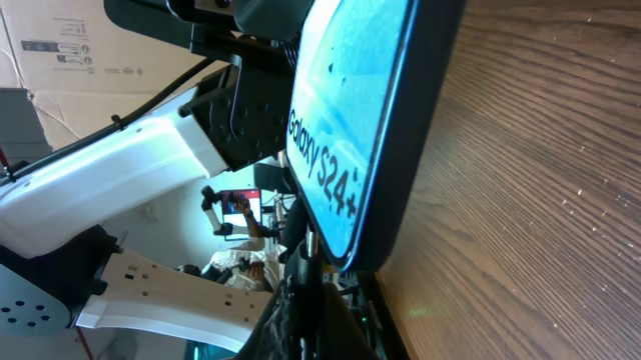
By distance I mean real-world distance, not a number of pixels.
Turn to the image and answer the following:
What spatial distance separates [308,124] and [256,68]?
0.413 ft

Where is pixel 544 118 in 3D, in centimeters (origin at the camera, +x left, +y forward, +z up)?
(-13.4, 19.0, 3.5)

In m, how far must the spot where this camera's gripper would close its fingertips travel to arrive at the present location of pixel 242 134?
0.150

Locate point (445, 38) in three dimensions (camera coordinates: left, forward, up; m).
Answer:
(-0.017, 0.044, 0.019)

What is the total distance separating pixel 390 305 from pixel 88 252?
33.7 centimetres

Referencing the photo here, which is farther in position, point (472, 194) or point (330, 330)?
point (472, 194)

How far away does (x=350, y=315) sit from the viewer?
0.230ft

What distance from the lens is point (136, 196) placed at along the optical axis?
0.250 meters

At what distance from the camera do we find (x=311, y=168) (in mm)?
81

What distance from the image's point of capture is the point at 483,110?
0.785ft

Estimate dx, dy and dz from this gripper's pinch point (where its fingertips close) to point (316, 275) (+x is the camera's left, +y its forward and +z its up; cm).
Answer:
(0.0, -0.9, 0.9)

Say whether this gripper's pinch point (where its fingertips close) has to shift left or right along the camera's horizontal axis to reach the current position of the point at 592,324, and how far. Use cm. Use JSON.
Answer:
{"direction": "right", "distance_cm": 14.1}

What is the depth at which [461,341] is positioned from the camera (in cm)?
26.8

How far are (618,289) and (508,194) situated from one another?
0.079 meters

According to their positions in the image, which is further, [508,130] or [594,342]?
[508,130]

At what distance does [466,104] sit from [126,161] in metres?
0.261

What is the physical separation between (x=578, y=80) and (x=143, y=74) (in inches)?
32.77

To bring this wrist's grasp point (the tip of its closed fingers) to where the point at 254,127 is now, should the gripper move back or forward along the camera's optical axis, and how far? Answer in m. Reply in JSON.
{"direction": "forward", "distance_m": 0.124}

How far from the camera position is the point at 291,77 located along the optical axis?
8.09 inches

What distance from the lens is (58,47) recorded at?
721 millimetres

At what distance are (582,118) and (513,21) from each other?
85 mm

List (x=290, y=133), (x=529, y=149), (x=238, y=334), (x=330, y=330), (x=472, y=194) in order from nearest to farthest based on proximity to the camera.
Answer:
(x=330, y=330)
(x=290, y=133)
(x=529, y=149)
(x=472, y=194)
(x=238, y=334)

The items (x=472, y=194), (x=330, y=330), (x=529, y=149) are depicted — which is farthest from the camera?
(x=472, y=194)

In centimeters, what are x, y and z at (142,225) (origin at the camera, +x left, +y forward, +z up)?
(199.4, 368.8, -53.8)

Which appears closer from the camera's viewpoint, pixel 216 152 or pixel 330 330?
pixel 330 330

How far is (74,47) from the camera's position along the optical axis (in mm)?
726

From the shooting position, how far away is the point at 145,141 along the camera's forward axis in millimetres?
225
